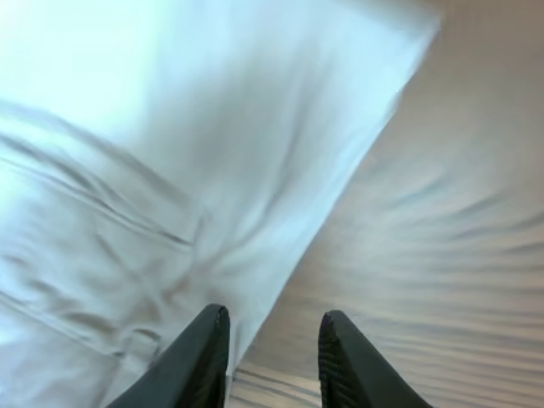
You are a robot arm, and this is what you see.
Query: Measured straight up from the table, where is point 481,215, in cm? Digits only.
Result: 0.0
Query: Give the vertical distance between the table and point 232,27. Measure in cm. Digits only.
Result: 5.4
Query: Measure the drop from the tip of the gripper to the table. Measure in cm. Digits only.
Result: 13.4
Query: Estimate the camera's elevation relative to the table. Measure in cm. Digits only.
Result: 23.2
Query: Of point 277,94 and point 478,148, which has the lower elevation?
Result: point 478,148
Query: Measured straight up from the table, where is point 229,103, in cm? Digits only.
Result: 5.3
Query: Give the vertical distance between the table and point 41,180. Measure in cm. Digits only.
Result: 3.6
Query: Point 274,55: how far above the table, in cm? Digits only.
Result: 5.5
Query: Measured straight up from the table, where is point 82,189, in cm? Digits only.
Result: 3.7
